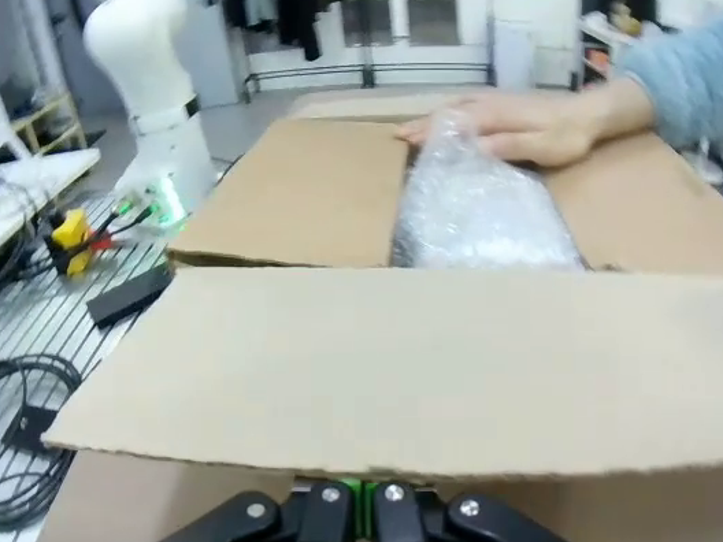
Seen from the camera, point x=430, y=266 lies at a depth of 11.5 inches.
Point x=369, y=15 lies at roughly 145.1 inches from the camera.
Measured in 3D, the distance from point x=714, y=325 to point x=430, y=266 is 6.5 inches.
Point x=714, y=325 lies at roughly 7.3 inches from the camera.
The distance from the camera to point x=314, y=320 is 8.0 inches.
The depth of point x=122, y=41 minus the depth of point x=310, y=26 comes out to -117.4 inches.
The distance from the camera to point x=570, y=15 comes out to 139.6 inches.
